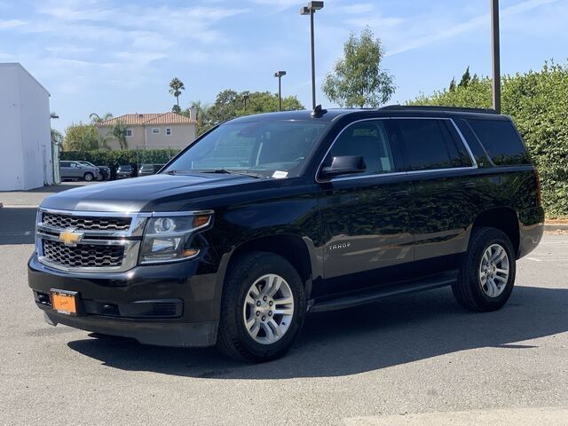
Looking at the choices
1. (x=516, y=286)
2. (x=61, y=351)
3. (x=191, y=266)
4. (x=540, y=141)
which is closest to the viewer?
(x=191, y=266)

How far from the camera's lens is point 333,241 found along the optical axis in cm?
604

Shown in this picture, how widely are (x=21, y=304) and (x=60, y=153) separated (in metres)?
58.1

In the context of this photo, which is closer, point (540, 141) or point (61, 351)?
point (61, 351)

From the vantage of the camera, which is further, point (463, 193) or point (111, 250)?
point (463, 193)

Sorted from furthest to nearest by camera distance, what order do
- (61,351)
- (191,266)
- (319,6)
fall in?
(319,6) → (61,351) → (191,266)

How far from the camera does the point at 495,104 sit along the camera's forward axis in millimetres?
16859

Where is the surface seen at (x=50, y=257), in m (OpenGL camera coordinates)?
(-1.85, -0.35, -5.76)

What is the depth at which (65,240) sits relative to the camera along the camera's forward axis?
553 centimetres

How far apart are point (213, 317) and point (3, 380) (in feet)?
5.26

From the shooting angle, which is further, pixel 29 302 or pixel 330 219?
pixel 29 302

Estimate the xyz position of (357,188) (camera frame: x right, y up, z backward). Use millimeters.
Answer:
(634, 211, -6312)

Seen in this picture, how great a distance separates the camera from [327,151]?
626 cm

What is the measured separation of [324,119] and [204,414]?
9.82 ft

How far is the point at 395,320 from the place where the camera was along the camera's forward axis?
7270 mm

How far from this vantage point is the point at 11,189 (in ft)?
116

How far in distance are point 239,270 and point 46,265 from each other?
157 cm

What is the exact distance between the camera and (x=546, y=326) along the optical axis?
23.0ft

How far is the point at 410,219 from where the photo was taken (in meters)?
6.68

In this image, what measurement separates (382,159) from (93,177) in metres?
52.1

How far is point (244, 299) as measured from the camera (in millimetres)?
5473

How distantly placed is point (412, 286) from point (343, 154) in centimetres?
142

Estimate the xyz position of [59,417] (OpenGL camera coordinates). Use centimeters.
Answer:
(-140, -127, -454)
